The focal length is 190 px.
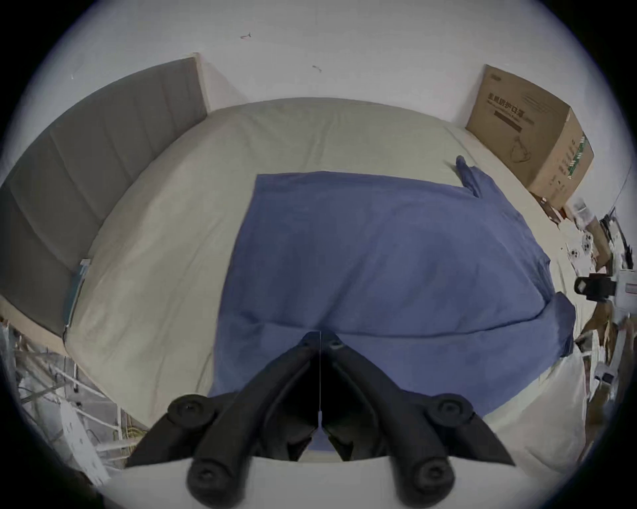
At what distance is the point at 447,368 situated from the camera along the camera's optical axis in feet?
0.484

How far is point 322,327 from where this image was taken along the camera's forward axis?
17.6 centimetres

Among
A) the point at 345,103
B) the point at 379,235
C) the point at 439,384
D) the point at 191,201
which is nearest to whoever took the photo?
the point at 439,384

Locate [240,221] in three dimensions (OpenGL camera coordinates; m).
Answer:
(-0.113, 0.049, -0.254)

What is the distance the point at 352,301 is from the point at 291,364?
0.417 feet

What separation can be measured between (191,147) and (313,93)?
2.204 feet

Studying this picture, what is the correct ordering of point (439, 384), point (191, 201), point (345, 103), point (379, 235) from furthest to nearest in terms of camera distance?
point (345, 103), point (191, 201), point (379, 235), point (439, 384)

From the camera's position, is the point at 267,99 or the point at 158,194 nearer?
the point at 158,194

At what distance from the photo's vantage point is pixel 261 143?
0.397m

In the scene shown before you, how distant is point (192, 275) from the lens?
20.5 centimetres

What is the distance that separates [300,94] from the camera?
0.720 meters

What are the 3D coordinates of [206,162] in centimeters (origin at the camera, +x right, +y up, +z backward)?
(-26.4, 22.0, -36.0)

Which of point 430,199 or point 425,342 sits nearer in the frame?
point 425,342

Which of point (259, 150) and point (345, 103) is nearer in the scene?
point (259, 150)

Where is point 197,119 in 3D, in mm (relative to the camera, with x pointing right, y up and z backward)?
(-573, 646, -618)

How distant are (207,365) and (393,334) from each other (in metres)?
0.192

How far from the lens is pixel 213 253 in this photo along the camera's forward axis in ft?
0.732

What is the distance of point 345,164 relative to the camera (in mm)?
341

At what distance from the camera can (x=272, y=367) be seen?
7.3cm

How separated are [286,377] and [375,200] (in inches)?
10.90

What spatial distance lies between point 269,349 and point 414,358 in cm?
14.4

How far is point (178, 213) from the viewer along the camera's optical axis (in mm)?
267

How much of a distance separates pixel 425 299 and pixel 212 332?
0.239 m
